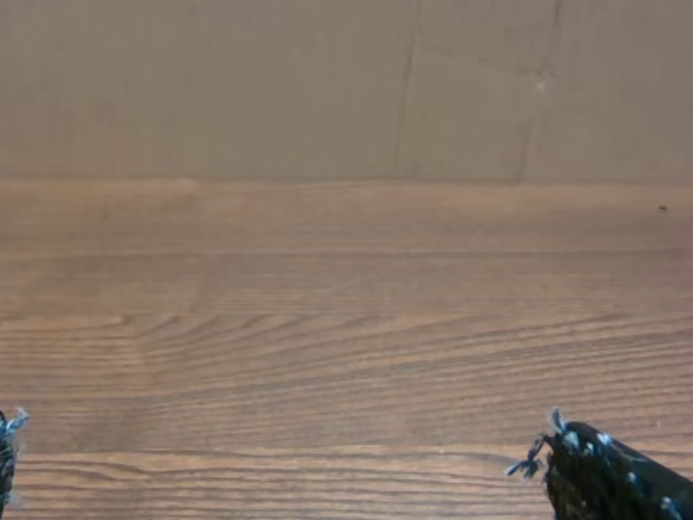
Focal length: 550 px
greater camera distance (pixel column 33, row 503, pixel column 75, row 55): Pixel column 75, row 55.
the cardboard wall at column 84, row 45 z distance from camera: 20.5 inches.
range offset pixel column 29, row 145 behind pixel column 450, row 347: 6.8 inches.
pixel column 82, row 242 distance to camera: 18.4 inches.
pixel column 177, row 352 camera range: 14.1 inches.
